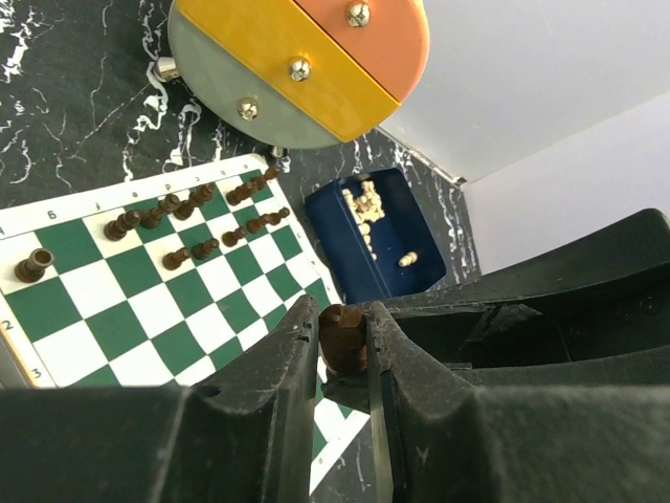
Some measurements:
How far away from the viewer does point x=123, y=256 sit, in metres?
Looking through the camera, point x=123, y=256 is about 0.379 m away.
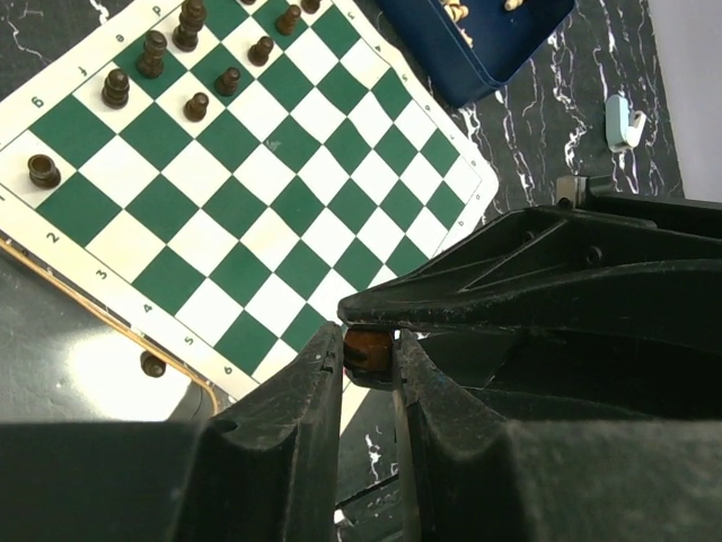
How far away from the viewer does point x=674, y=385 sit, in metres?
Looking through the camera, point x=674, y=385 is about 0.133 m away.
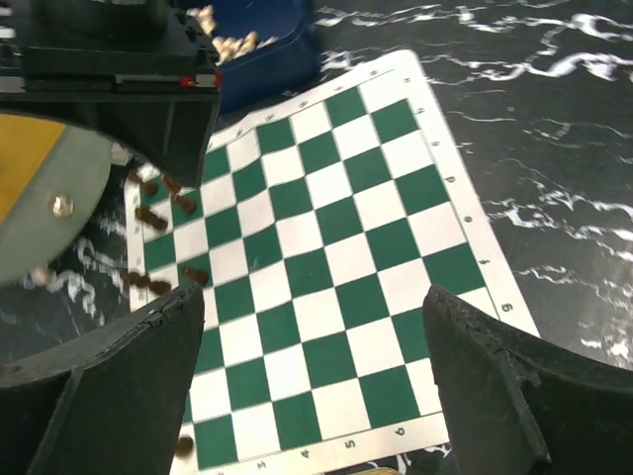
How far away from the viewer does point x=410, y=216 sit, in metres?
Looking through the camera, point x=410, y=216 is about 0.349 m away.
